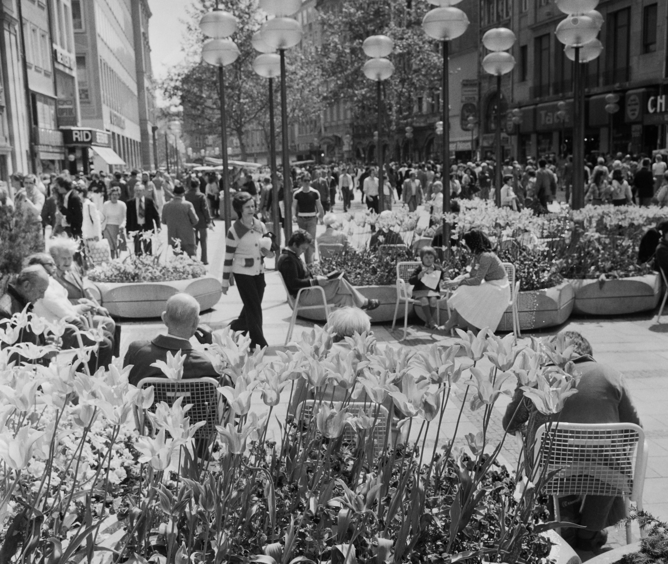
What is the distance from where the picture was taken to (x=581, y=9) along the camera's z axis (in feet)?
40.3

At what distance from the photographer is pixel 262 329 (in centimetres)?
948

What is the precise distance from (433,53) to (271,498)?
160 feet

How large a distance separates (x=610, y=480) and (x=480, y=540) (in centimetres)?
138

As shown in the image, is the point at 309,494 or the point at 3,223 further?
the point at 3,223

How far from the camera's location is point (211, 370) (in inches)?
181

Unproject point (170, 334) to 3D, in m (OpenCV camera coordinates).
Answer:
(-0.94, 0.30, 4.91)

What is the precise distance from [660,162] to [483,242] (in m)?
19.0

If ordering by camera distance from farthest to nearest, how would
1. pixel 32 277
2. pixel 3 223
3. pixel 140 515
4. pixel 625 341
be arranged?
1. pixel 625 341
2. pixel 3 223
3. pixel 32 277
4. pixel 140 515

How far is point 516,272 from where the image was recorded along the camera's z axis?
31.6 ft

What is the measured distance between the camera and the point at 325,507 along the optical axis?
2414mm

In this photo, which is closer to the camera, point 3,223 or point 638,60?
point 3,223

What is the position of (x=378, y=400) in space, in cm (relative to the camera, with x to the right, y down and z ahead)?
(12, 32, 227)

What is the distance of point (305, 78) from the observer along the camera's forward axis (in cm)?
4709

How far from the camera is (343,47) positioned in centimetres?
4934

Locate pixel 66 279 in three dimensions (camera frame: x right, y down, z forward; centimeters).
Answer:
(-231, -2, 735)

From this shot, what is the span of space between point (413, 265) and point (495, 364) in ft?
24.8

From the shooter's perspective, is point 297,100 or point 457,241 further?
point 297,100

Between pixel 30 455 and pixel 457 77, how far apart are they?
195 feet

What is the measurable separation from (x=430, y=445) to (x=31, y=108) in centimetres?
3482

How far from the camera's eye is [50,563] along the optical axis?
2025 mm

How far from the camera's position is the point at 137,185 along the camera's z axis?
627 inches

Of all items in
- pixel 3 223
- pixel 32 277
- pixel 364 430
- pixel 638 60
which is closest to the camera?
pixel 364 430
